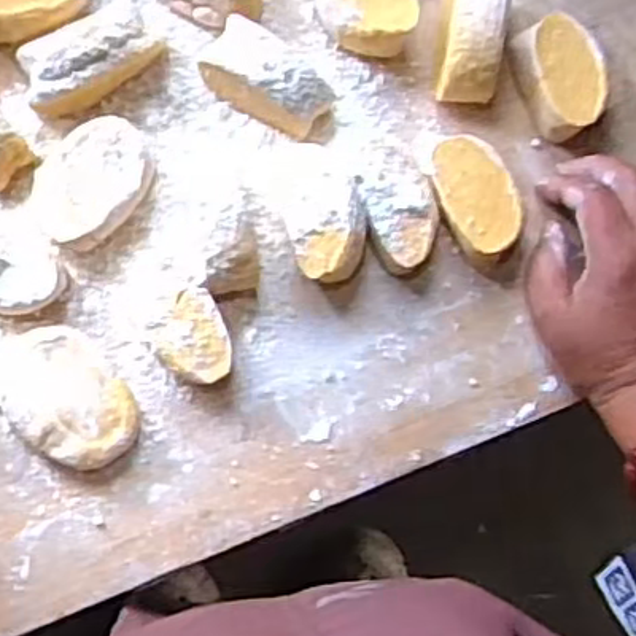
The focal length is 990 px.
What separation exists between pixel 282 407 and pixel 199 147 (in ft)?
0.439

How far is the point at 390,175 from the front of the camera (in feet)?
1.547

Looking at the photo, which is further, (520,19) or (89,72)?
(520,19)

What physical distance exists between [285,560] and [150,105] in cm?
87.7

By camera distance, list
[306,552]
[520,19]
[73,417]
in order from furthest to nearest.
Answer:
[306,552] → [520,19] → [73,417]

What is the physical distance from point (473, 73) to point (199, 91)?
0.134 meters

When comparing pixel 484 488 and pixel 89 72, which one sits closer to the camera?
pixel 89 72

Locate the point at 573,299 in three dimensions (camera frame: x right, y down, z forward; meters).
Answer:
(0.118, -0.008, 0.462)

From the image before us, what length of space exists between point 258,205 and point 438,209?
0.283ft

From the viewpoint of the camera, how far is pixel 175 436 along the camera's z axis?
47.2 centimetres

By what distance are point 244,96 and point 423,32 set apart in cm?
10.8

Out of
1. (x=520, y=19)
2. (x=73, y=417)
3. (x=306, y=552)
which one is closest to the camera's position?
(x=73, y=417)

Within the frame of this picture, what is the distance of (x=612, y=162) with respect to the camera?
0.478 meters

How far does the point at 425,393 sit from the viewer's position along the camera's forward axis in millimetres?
487

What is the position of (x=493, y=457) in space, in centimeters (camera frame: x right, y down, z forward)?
(22.3, 17.7, 127.1)

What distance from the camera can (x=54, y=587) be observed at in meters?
0.461

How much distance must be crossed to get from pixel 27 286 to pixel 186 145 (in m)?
0.105

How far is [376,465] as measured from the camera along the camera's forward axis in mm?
481

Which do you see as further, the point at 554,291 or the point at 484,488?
the point at 484,488

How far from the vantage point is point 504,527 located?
126.0 cm

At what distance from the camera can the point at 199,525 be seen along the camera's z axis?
0.469 metres

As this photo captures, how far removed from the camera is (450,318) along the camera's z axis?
491 mm

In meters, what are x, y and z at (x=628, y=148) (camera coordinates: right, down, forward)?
(0.161, -0.088, 0.519)
